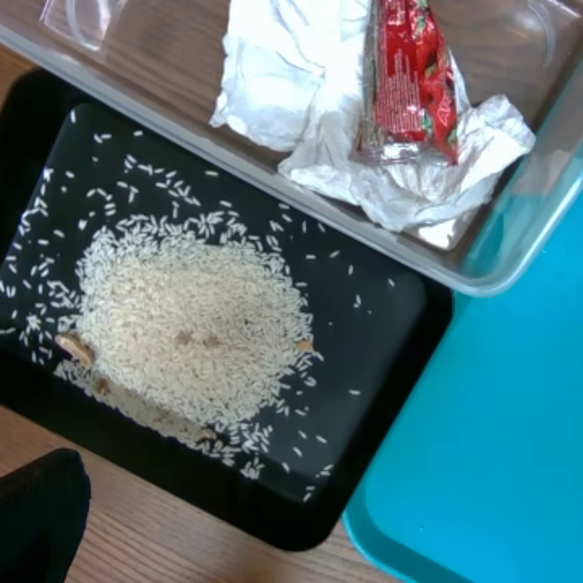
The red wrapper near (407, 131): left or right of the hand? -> right
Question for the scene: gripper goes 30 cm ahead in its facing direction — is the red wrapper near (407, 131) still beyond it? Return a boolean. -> false
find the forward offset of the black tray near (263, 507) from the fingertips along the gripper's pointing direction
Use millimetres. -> about 167 mm
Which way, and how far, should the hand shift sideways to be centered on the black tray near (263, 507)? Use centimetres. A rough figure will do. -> left by 5 cm
